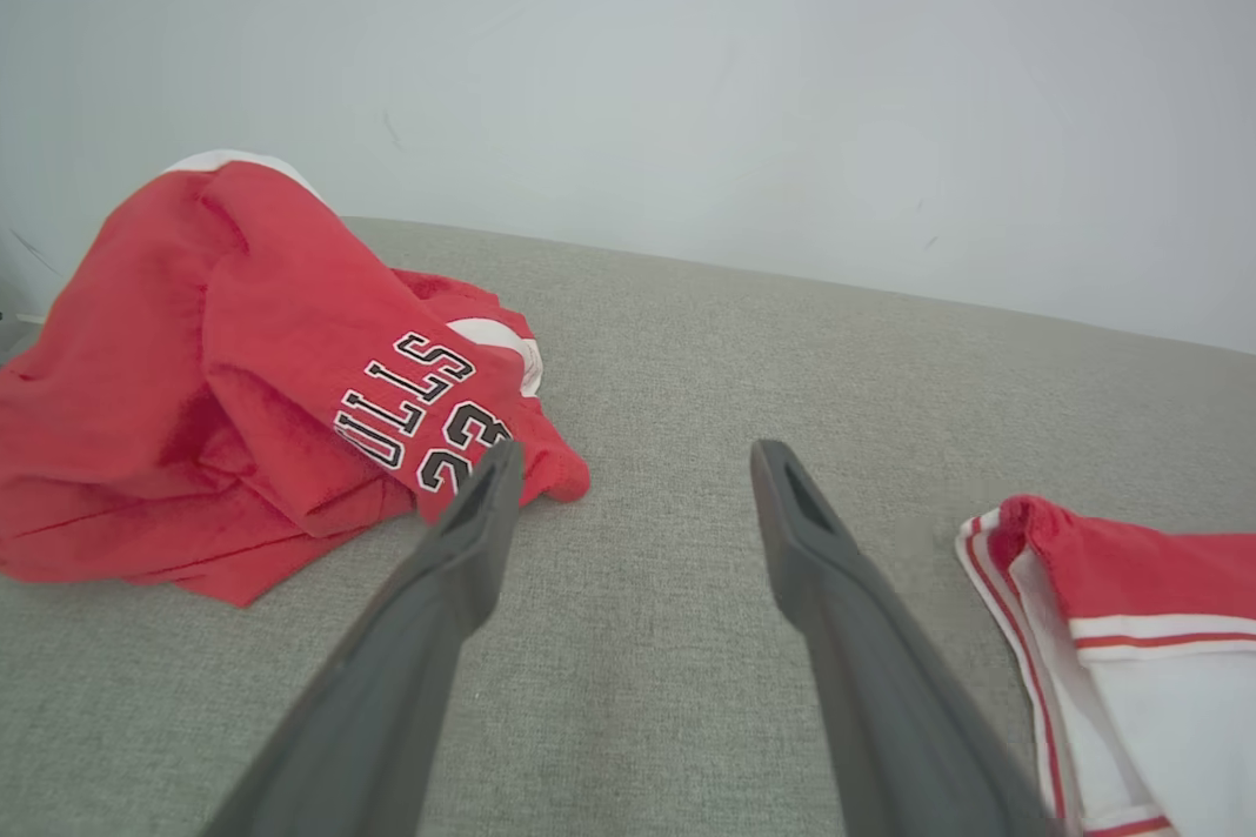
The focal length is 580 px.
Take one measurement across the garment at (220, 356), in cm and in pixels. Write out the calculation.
True size: about 15.4 cm
Endpoints: (162, 175), (290, 574)
Size in pixels = sqrt((290 - 162)^2 + (574 - 175)^2) = 419 px
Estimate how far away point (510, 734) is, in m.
0.178
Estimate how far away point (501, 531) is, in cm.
8.8
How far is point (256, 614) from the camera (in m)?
0.193
